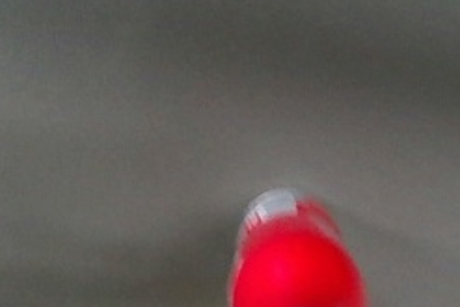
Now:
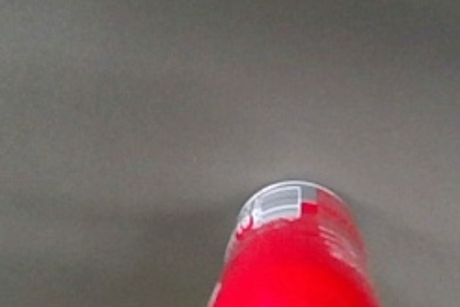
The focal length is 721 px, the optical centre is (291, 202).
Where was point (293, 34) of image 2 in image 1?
[282, 87]
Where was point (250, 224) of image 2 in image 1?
[246, 231]
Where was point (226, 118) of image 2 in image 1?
[228, 151]
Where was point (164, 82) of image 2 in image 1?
[180, 122]
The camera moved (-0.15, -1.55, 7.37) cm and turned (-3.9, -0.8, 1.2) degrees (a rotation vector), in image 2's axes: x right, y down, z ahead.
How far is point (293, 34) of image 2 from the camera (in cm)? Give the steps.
Match in image 1: (282, 87)
Lens distortion: small
Without the rotation = (282, 87) rotated by (3.9, 0.8, -1.2) degrees = (289, 36)
Disparity in x = 289 − 293 = -4 px, too small to triangulate
Depth ≈ 27.6 cm
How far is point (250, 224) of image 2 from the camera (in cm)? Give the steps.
Match in image 1: (246, 231)
Lens distortion: small
Without the rotation = (246, 231) rotated by (3.9, 0.8, -1.2) degrees = (256, 183)
Disparity in y = 183 − 224 = -41 px
Pixels from centre = 183 − 202 = -19 px
Depth = (focal length × move down − pixels from centre × move ahead) ÷ disparity = (721 × (-1.55) − (-19) × 7.37) ÷ (-41) = (-1117.55 − (-140.03)) ÷ (-41) = -977.52 ÷ (-41) = 23.8 cm
